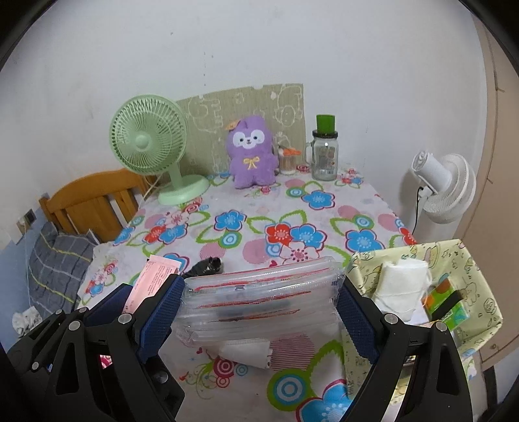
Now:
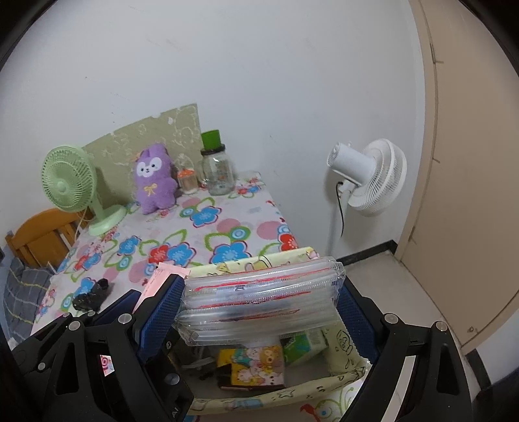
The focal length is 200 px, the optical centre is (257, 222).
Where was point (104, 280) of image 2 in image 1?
[217, 259]
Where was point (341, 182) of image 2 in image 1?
[422, 188]
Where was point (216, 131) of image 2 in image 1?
[332, 117]
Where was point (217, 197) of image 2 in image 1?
[322, 182]
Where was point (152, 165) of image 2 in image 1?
[254, 137]
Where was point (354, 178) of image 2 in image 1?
[433, 186]
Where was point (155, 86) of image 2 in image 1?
[260, 57]
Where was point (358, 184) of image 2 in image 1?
[435, 192]
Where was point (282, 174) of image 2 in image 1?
[369, 170]
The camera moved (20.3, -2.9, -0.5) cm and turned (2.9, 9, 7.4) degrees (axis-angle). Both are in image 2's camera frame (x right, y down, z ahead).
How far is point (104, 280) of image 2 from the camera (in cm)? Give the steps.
Match in image 1: (217, 259)
Lens distortion: too large to triangulate
Depth by eye ≈ 30.1 cm
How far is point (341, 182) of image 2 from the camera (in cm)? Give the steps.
Match in image 1: (422, 188)
Lens distortion: too large to triangulate
Depth by eye ≈ 64.7 cm
